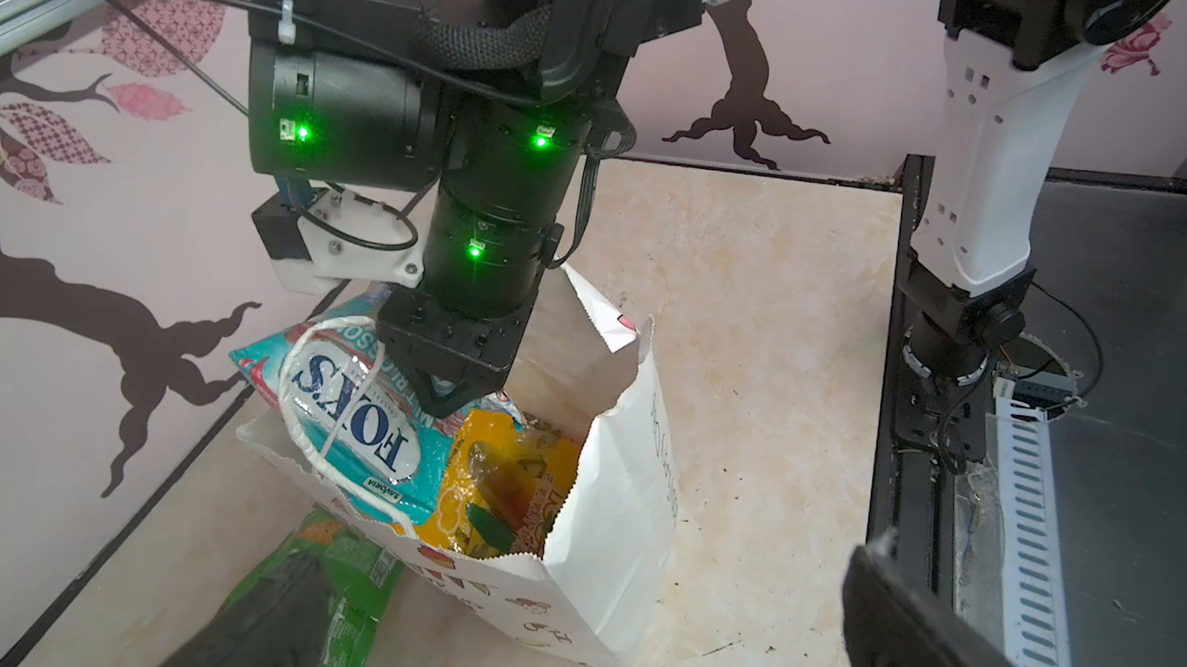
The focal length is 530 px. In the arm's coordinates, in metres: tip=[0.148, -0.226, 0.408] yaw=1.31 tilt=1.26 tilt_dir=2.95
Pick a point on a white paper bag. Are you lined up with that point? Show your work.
White paper bag: pixel (572, 604)
Where the gripper would land, going straight down: below the image
Gap right in the image ≈ -0.040 m
Gap up in the image ≈ 0.049 m
Image right, in the arm's axes = (cos(yaw), sin(yaw)) = (cos(1.31), sin(1.31)) = (0.258, 0.966)
Image up, in the arm's axes = (-sin(yaw), cos(yaw)) = (-0.966, 0.258)
Move = gap right · image right + gap up · image up = -0.040 · (0.258, 0.966) + 0.049 · (-0.966, 0.258) = (-0.058, -0.026) m
Goal = tip + move = (0.148, -0.226) + (-0.058, -0.026) = (0.090, -0.252) m
Length of the move = √((-0.058)² + (-0.026)²) = 0.064 m
Lined up (within 0.02 m)? 0.064 ≥ 0.02, so no
